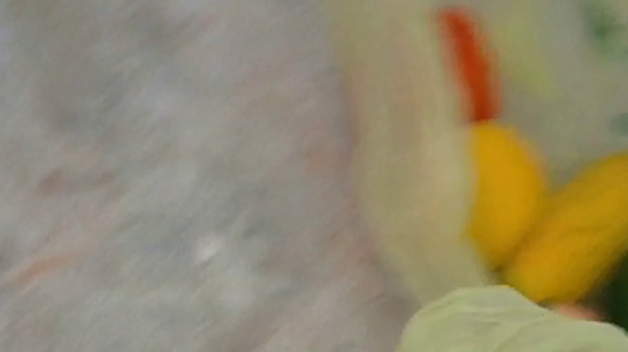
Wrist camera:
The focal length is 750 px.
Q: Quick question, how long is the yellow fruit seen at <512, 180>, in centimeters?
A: I'd guess 6.4cm.
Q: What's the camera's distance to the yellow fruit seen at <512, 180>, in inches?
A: Maybe 13.4in.
